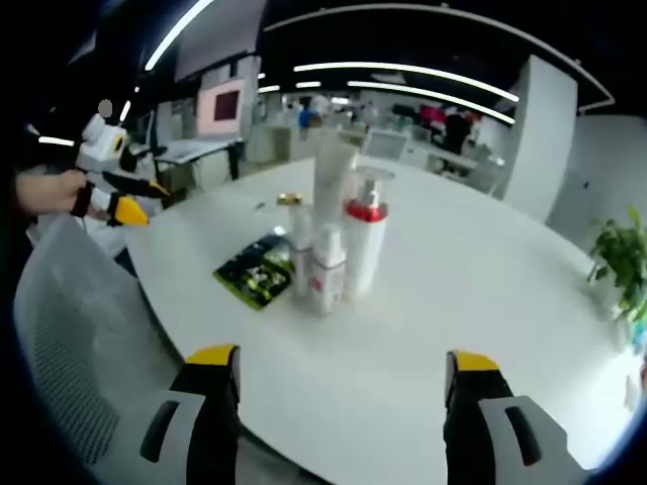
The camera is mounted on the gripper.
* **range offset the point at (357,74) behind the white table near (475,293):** 9.9 feet
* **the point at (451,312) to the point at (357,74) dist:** 16.0 feet
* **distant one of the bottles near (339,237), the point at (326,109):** The point at (326,109)
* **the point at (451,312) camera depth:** 0.9 feet
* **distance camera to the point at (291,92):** 12.1 feet
